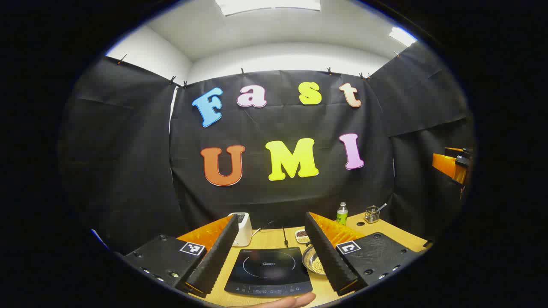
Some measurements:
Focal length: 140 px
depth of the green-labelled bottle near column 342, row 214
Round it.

56 cm.

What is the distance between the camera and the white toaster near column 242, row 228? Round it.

53 cm.

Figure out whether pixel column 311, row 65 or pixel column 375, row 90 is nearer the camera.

Pixel column 375, row 90.

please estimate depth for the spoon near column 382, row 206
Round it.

53 cm.

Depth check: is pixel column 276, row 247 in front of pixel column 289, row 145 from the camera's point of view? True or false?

True.

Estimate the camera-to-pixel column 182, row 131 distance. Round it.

86 cm.

